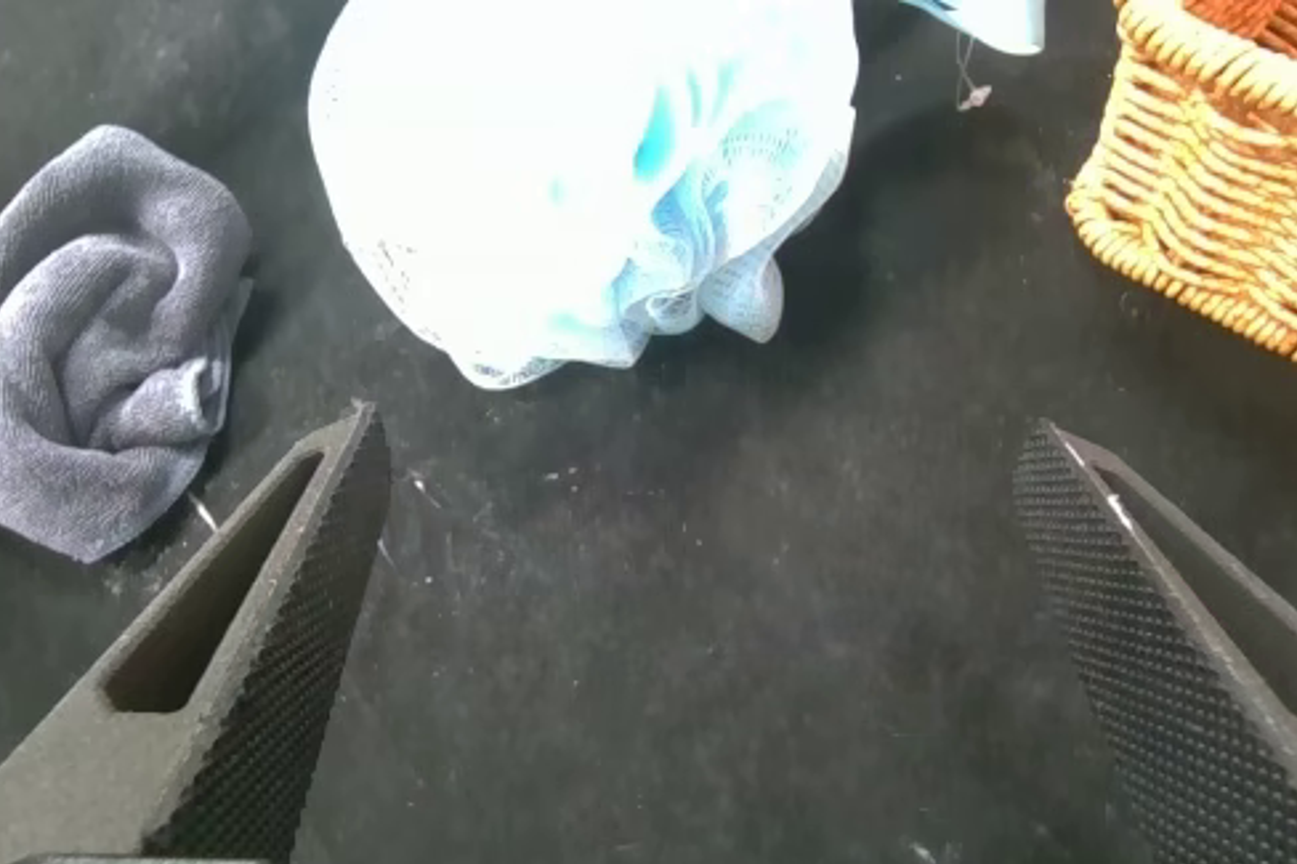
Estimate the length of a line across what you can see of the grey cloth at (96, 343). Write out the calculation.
True size ≈ 12.5 cm
Endpoints: (10, 526), (181, 164)
Size in pixels = sqrt((181 - 10)^2 + (526 - 164)^2) = 400 px
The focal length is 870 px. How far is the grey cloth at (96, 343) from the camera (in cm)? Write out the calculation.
Distance = focal length * true size / size in pixels = 870 * 12.5 / 400 = 27.2 cm
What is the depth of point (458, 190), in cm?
20.0
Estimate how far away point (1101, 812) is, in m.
0.171
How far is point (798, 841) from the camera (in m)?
0.184
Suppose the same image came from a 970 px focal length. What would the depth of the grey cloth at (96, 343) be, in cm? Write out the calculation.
Distance = focal length * true size / size in pixels = 970 * 12.5 / 400 = 30.3 cm
